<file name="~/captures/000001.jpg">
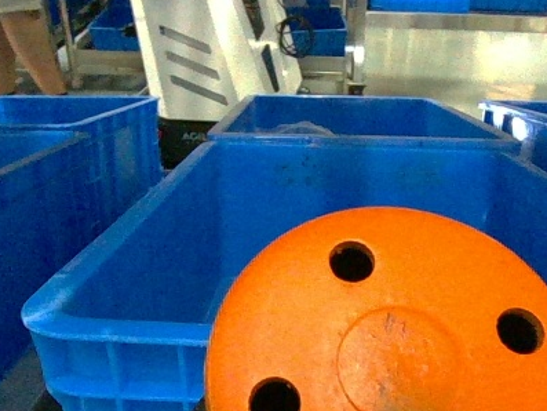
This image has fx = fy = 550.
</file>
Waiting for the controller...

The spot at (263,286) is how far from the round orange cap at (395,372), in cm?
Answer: Close to 1.9 cm.
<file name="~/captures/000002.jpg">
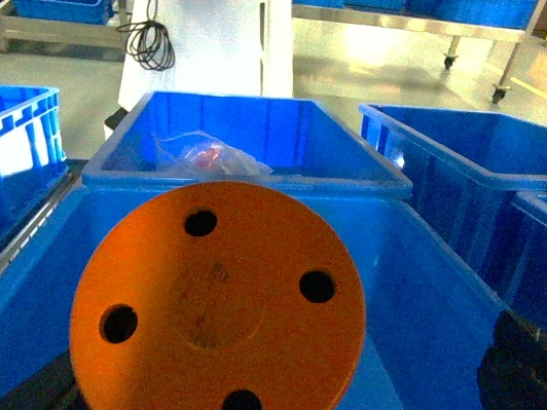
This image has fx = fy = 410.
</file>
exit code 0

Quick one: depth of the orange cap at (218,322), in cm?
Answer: Roughly 6.4 cm from the viewpoint.
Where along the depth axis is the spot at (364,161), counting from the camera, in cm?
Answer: Roughly 56.5 cm.
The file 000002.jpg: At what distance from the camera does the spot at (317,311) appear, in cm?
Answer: It's 6.5 cm away.
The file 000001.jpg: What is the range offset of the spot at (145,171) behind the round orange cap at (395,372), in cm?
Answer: It's 92.4 cm deeper.
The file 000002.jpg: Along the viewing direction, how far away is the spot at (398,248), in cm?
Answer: It's about 41.1 cm away.
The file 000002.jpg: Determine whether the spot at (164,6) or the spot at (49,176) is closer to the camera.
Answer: It's the spot at (49,176).
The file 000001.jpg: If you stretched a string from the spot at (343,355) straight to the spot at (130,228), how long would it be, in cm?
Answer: That's roughly 27.7 cm.
